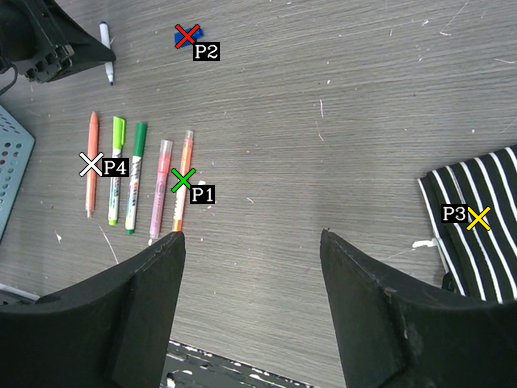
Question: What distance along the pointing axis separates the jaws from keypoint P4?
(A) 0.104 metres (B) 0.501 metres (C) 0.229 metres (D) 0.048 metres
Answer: (C) 0.229 metres

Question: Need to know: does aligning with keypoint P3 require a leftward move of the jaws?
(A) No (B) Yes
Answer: (A) No

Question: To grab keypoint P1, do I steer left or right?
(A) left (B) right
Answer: (A) left

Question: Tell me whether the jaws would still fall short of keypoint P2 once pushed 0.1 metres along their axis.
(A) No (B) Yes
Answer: (B) Yes

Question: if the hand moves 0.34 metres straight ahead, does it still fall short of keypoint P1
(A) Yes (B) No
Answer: (B) No

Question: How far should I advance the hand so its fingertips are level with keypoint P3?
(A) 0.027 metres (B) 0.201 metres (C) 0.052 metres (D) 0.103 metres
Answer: (C) 0.052 metres

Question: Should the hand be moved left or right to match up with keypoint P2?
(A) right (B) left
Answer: (B) left

